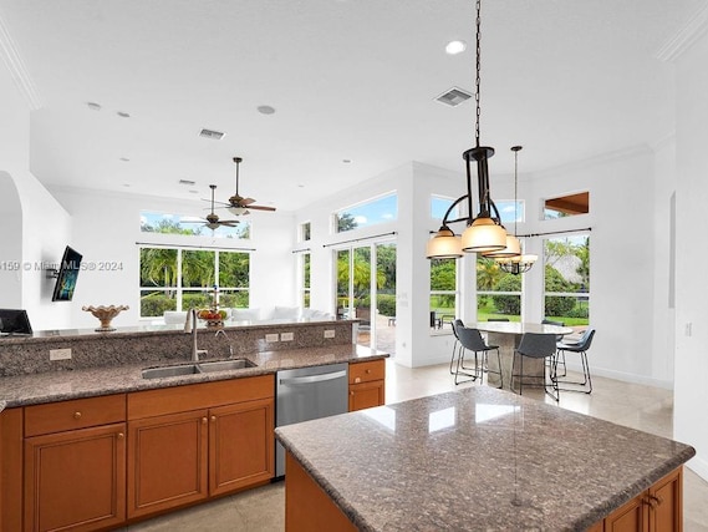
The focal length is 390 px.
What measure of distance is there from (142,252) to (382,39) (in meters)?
7.46

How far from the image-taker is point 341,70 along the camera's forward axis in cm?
348

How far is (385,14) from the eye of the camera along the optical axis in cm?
276

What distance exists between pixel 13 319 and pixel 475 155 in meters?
2.97

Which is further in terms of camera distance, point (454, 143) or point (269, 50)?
point (454, 143)

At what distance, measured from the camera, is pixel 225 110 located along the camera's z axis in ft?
14.1

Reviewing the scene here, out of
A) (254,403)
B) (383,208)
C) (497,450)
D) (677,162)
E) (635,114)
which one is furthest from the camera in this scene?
(383,208)

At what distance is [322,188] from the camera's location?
26.0 ft

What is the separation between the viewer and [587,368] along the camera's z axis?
5.71 metres

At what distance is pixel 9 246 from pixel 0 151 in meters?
1.22

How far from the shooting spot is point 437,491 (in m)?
1.11

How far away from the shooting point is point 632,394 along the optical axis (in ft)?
15.9

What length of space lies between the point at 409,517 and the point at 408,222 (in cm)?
559

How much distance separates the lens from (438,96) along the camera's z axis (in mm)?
3940

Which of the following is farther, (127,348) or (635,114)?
(635,114)

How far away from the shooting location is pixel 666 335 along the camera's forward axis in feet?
16.5

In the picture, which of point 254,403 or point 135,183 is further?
point 135,183

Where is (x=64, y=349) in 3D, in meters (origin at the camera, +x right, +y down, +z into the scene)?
(-1.87, 0.54, 2.55)

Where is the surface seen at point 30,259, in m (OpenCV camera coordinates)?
(-3.77, -0.07, 4.63)

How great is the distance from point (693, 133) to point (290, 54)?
321cm

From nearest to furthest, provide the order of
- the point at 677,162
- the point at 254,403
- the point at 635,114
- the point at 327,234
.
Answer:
the point at 254,403, the point at 677,162, the point at 635,114, the point at 327,234

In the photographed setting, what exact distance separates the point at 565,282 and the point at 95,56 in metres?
6.72

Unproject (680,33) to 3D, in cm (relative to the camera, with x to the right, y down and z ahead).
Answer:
(243, -174, 290)
